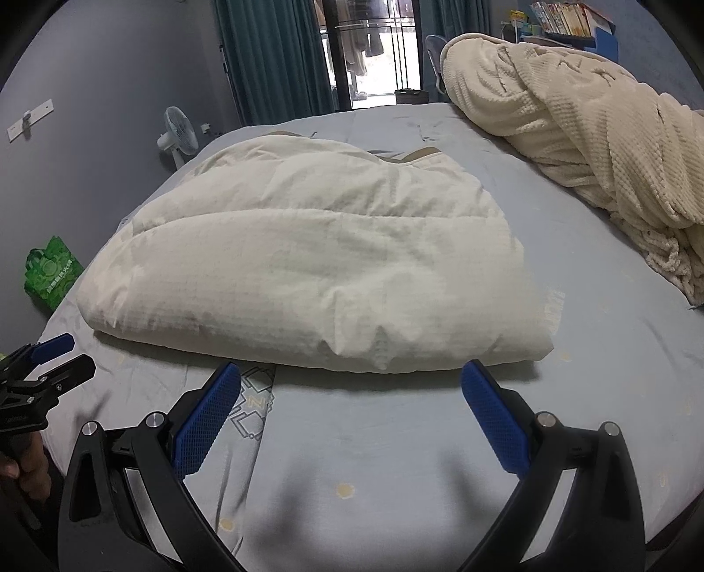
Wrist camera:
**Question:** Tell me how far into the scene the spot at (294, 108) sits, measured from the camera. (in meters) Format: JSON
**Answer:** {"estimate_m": 2.02}

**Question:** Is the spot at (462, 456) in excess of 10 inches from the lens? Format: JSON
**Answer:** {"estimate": false}

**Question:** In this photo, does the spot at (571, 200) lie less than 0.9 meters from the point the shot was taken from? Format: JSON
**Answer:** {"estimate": true}

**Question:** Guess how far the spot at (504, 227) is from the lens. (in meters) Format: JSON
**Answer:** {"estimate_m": 0.20}

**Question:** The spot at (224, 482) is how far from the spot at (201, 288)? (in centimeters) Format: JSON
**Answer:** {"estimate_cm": 15}

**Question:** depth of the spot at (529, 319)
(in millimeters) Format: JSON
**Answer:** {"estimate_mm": 176}

